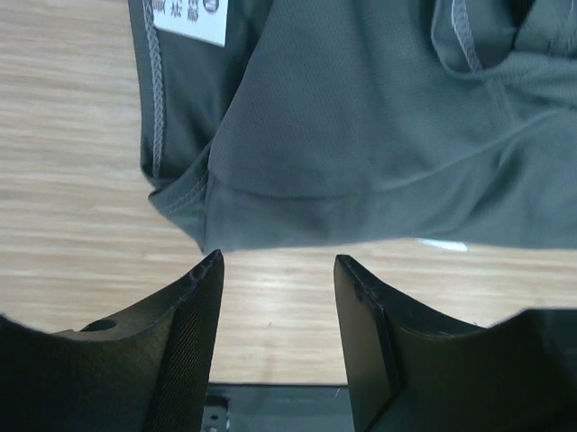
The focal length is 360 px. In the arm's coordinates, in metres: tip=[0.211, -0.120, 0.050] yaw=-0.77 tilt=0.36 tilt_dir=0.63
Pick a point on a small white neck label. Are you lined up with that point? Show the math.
Small white neck label: at (193, 18)
Spot straight below the gripper: (278, 228)
Gap right in the image: about -0.031 m
Gap up in the image: about 0.090 m
Image right, in the arm's axes = (cos(yaw), sin(yaw)) = (cos(-0.77), sin(-0.77)) = (0.718, -0.696)
Image up, in the arm's axes = (-sin(yaw), cos(yaw)) = (0.696, 0.718)
Move = gap right * image right + gap up * image up = -0.031 * (0.718, -0.696) + 0.090 * (0.696, 0.718) = (0.040, 0.086) m
New position = tip + move = (0.211, -0.120) + (0.040, 0.086) = (0.251, -0.034) m
Distance to move = sqrt(0.040^2 + 0.086^2) = 0.095 m
Lined up (within 0.02 m)? 0.095 >= 0.02, so no
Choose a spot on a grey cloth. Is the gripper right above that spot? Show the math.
Grey cloth: at (345, 121)
Spot straight below the gripper: (278, 228)
Gap right in the image: about 0.030 m
Gap up in the image: about 0.050 m
Image right, in the arm's axes = (cos(yaw), sin(yaw)) = (cos(-0.77), sin(-0.77)) = (0.718, -0.696)
Image up, in the arm's axes = (-sin(yaw), cos(yaw)) = (0.696, 0.718)
Move = gap right * image right + gap up * image up = 0.030 * (0.718, -0.696) + 0.050 * (0.696, 0.718) = (0.056, 0.015) m
New position = tip + move = (0.211, -0.120) + (0.056, 0.015) = (0.267, -0.105) m
Distance to move = sqrt(0.056^2 + 0.015^2) = 0.058 m
Lined up (within 0.02 m)? 0.058 >= 0.02, so no
